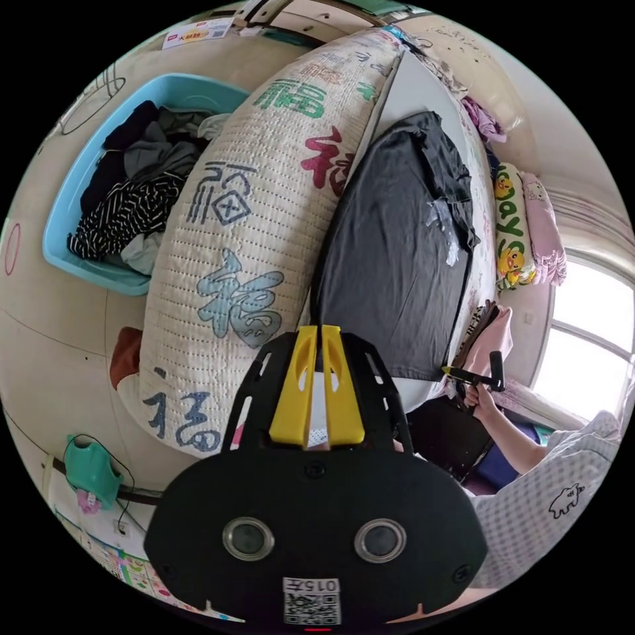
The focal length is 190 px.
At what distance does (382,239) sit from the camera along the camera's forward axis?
225 millimetres

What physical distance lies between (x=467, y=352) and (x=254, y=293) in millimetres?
768

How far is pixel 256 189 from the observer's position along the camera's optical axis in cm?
14.1

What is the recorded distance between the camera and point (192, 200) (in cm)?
12.7

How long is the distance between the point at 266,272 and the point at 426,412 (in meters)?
1.407

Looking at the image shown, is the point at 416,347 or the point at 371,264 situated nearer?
the point at 371,264

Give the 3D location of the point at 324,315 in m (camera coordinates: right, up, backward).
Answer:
(0.004, 0.010, -0.206)

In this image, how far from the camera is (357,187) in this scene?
0.185m

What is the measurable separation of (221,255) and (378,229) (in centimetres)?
18.9

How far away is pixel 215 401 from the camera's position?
154 mm

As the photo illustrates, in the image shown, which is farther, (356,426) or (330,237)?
(330,237)

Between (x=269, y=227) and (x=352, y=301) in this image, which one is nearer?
(x=269, y=227)

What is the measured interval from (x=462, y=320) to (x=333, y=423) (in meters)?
0.680

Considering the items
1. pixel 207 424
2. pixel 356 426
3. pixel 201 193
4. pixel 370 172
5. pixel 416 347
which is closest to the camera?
pixel 356 426

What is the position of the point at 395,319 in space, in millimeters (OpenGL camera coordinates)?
(121, 8, -286)

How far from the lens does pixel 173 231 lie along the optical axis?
128 mm

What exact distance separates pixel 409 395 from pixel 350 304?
0.313 metres

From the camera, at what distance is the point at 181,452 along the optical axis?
5.97 inches

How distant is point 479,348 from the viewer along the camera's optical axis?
55.6 cm

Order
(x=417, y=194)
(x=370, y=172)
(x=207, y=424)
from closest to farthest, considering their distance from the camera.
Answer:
(x=207, y=424)
(x=370, y=172)
(x=417, y=194)

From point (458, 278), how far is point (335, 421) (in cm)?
50.3

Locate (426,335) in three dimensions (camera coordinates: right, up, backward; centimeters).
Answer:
(22.5, -2.5, -35.8)

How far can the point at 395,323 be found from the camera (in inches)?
11.42
